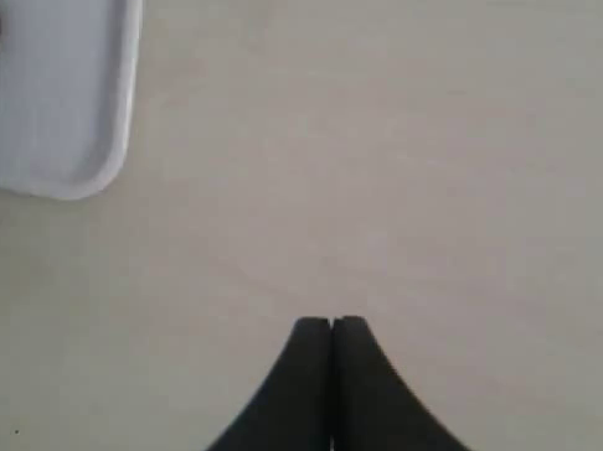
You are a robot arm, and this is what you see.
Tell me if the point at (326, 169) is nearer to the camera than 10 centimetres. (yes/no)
no
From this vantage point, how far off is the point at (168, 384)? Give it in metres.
0.283 metres
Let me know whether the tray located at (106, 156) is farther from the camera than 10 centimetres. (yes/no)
yes
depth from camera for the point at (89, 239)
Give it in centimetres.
28.6 centimetres
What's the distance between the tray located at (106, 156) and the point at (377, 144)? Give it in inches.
4.8 inches
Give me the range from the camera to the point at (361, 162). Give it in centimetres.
24.4 centimetres
